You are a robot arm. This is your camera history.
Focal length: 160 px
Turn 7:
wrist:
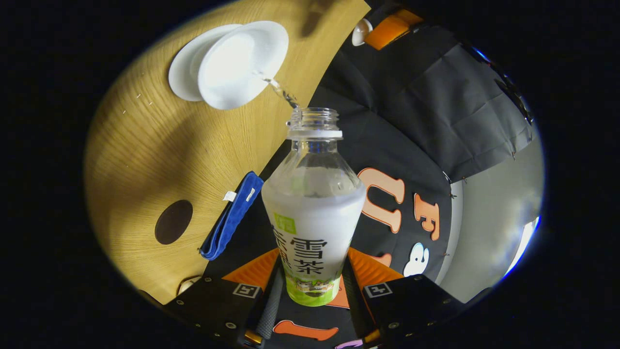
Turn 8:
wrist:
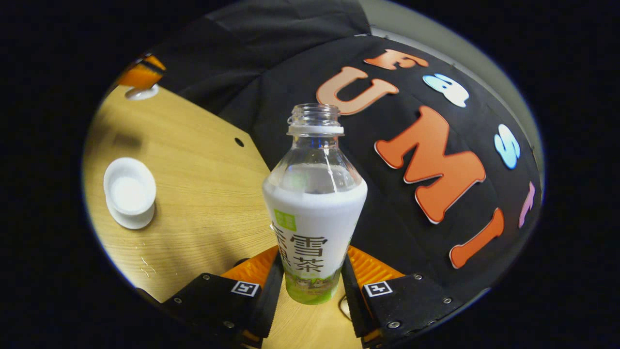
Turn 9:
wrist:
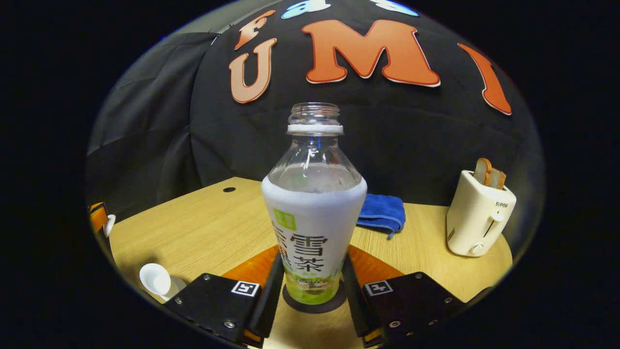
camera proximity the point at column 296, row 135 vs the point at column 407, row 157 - the point at column 296, row 135
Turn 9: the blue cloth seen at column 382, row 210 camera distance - 0.29 m
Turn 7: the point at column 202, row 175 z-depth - 0.20 m
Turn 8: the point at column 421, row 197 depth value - 0.36 m
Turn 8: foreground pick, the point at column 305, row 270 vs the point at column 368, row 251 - the point at column 305, row 270
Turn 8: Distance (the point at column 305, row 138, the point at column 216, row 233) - 0.24 m
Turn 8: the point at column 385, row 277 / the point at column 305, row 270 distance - 0.05 m
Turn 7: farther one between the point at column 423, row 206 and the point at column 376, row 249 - the point at column 423, row 206
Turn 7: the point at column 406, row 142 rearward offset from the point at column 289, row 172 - 0.70 m
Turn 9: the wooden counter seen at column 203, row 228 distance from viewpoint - 0.29 m
